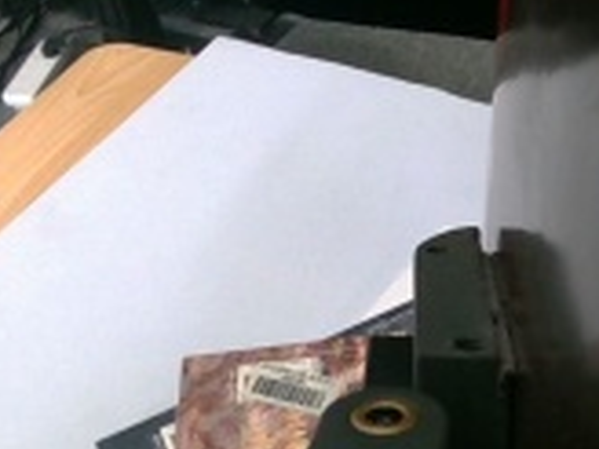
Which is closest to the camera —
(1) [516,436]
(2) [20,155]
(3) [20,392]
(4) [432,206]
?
(1) [516,436]

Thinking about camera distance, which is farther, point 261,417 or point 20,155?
point 20,155

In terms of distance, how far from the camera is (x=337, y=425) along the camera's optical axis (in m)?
0.074

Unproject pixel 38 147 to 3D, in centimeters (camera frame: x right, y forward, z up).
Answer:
(-17.3, 59.0, 5.0)

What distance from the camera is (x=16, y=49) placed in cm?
198.2

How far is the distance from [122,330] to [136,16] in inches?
55.93

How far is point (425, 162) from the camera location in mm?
486

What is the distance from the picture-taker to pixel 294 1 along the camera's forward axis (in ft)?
5.453

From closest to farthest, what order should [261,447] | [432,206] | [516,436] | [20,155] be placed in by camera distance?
1. [516,436]
2. [261,447]
3. [432,206]
4. [20,155]

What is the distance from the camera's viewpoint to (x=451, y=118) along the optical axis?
51.4 cm

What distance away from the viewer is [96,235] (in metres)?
0.483

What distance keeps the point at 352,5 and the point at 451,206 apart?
1.203 meters

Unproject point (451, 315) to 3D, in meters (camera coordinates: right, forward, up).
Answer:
(0.018, 0.091, -0.011)

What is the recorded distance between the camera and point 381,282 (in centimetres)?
42.2

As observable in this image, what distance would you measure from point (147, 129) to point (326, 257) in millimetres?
176

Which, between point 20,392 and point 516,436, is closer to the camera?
point 516,436

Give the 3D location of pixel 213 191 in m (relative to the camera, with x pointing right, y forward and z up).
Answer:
(-0.049, 0.496, 0.018)

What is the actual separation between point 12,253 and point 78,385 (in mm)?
113

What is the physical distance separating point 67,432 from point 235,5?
5.683ft

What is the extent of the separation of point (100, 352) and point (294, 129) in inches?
7.59

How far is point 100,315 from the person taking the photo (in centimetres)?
43.7

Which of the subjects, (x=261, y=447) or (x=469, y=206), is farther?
(x=469, y=206)

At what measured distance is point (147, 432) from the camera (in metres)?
0.347
